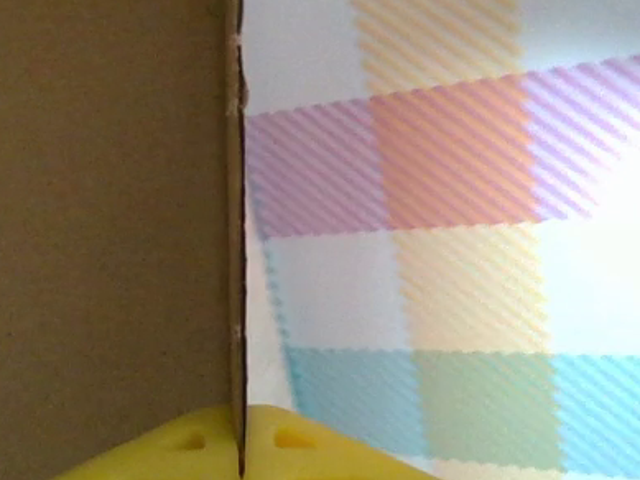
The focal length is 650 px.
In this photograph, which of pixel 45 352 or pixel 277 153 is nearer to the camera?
pixel 45 352

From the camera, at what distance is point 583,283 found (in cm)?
40.4

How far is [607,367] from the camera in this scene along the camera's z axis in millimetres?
419

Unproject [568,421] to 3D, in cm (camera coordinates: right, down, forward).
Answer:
(15.5, 11.5, 44.1)

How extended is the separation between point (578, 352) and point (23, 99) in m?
0.38

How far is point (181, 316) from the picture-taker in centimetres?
11.3

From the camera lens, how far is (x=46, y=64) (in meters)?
0.12

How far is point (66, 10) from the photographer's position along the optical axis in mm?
115

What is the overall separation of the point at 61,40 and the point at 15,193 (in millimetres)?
31

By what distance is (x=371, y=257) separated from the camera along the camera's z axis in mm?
439

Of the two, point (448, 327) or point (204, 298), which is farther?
point (448, 327)

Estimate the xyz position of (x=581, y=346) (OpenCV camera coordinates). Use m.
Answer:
(0.156, 0.063, 0.419)

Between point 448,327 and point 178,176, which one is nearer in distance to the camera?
point 178,176

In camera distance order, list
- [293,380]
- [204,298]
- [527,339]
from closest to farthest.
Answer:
[204,298] → [527,339] → [293,380]

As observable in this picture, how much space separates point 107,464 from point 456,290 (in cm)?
37.3

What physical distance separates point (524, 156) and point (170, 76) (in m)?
0.31

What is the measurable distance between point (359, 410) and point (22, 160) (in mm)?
405

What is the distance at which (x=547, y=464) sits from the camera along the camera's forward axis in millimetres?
458

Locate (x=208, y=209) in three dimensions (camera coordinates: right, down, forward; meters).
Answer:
(-0.020, -0.005, 0.112)

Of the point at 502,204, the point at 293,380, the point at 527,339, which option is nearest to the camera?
the point at 502,204

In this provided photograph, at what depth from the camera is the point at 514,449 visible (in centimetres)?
46.1

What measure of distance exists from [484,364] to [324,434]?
1.243 feet

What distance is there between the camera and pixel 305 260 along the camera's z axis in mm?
455
